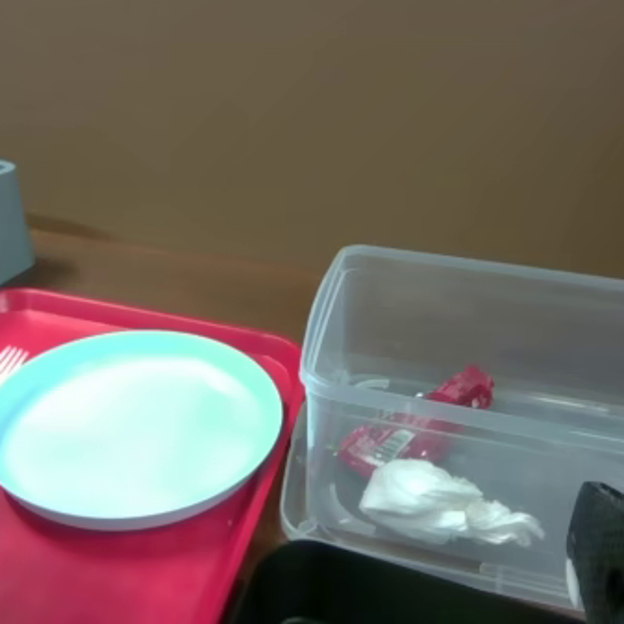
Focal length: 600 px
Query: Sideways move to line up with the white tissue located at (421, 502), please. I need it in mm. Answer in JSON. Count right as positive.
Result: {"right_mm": 68}
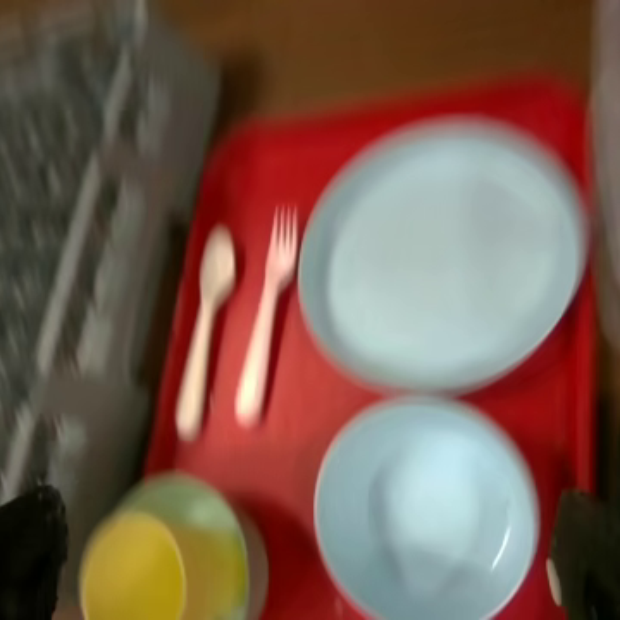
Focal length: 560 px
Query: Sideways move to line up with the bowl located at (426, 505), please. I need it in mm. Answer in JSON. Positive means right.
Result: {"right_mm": 70}
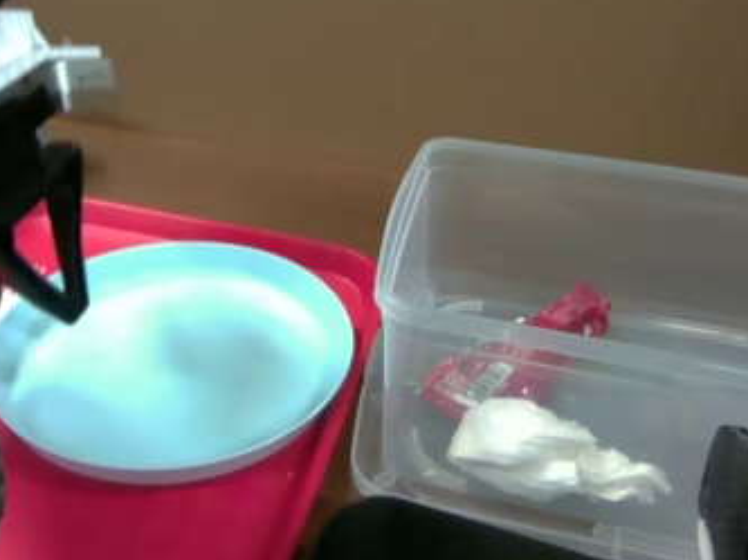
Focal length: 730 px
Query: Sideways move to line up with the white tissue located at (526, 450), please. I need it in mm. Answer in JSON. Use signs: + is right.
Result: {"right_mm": 70}
